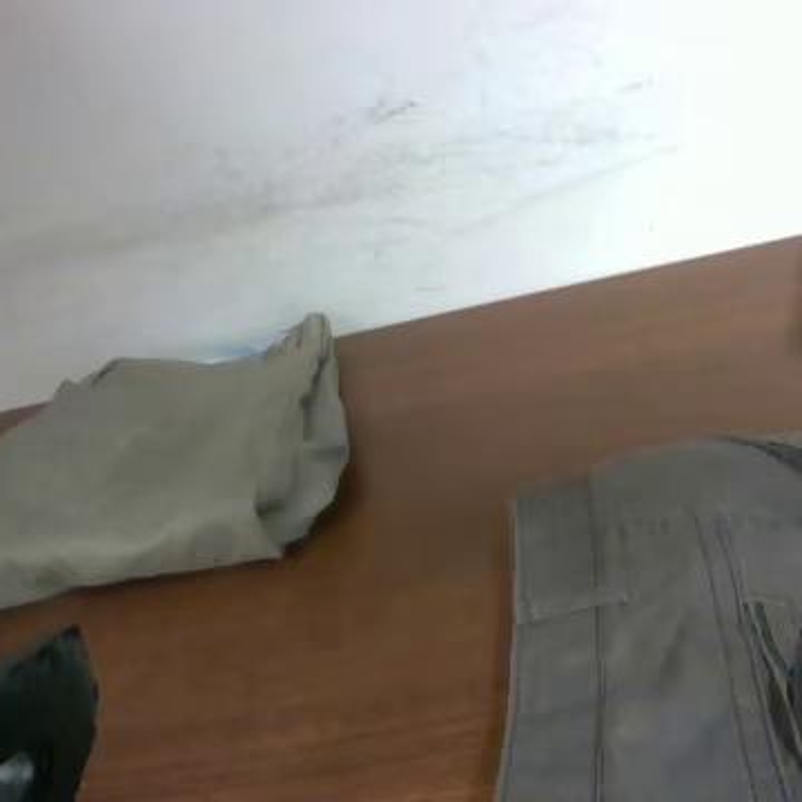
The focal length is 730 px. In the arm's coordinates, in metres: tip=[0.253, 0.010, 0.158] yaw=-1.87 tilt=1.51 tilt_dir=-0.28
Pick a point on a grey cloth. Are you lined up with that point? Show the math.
Grey cloth: at (165, 475)
Spot straight below the gripper: below the image
Error right in the image ≈ -0.218 m
Error up in the image ≈ 0.309 m
Image right, in the arm's axes = (cos(yaw), sin(yaw)) = (cos(-1.87), sin(-1.87)) = (-0.295, -0.956)
Image up, in the arm's axes = (-sin(yaw), cos(yaw)) = (0.956, -0.295)
Move = error right × image right + error up × image up = -0.218 × (-0.295, -0.956) + 0.309 × (0.956, -0.295) = (0.360, 0.117) m
Target = tip + move = (0.253, 0.010) + (0.360, 0.117) = (0.613, 0.127) m
Length of the move = √(0.360² + 0.117²) = 0.379 m
Lined up (within 0.02 m)? 0.379 ≥ 0.02, so no
